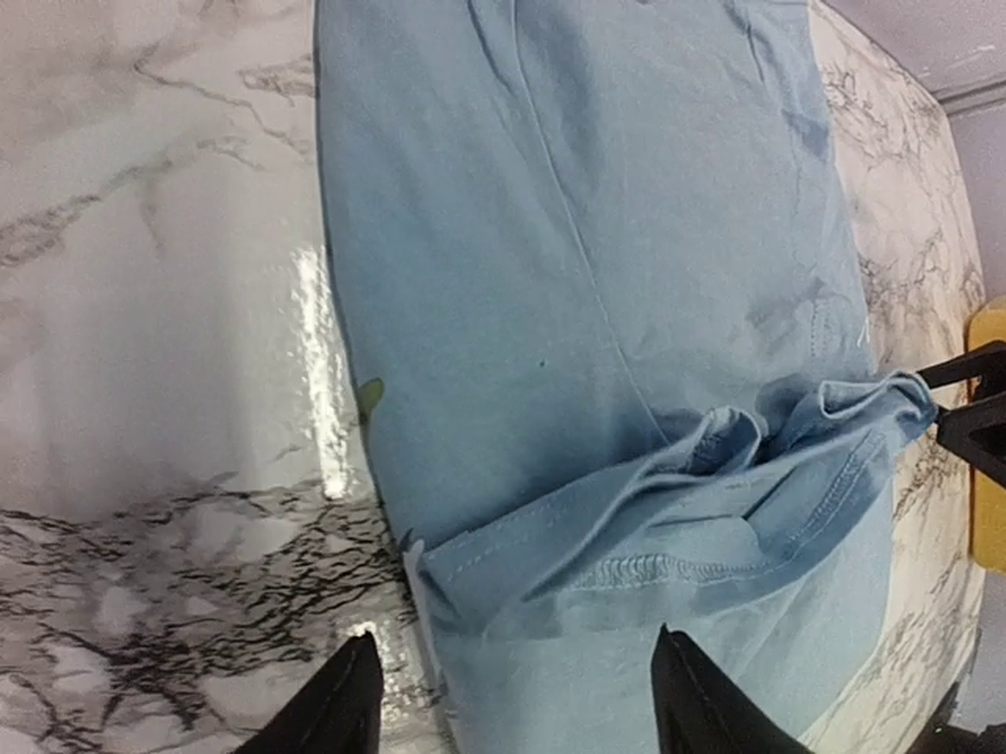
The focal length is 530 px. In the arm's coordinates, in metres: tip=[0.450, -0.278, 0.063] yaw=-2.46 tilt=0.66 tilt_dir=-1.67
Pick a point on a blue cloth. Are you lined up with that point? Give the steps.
Blue cloth: at (637, 431)
Spot straight below the gripper: (441, 596)
Error right in the image ≈ 0.070 m
Error up in the image ≈ 0.040 m
Image right, in the arm's axes = (cos(yaw), sin(yaw)) = (cos(-2.46), sin(-2.46)) = (-0.777, -0.630)
Image up, in the arm's axes = (-sin(yaw), cos(yaw)) = (0.630, -0.777)
Move = error right * image right + error up * image up = 0.070 * (-0.777, -0.630) + 0.040 * (0.630, -0.777) = (-0.029, -0.075) m
Goal = tip + move = (0.450, -0.278) + (-0.029, -0.075) = (0.421, -0.353) m
Distance to move = sqrt((-0.029)^2 + (-0.075)^2) = 0.080 m
Lined up (within 0.02 m)? 0.080 >= 0.02, so no
